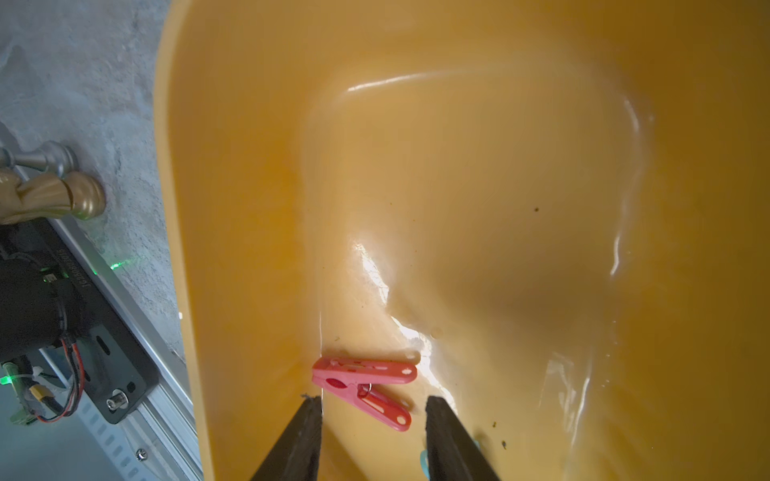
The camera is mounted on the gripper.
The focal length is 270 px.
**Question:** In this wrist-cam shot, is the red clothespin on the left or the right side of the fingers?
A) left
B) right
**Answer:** A) left

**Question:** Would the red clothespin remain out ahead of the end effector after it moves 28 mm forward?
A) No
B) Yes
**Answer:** B) Yes

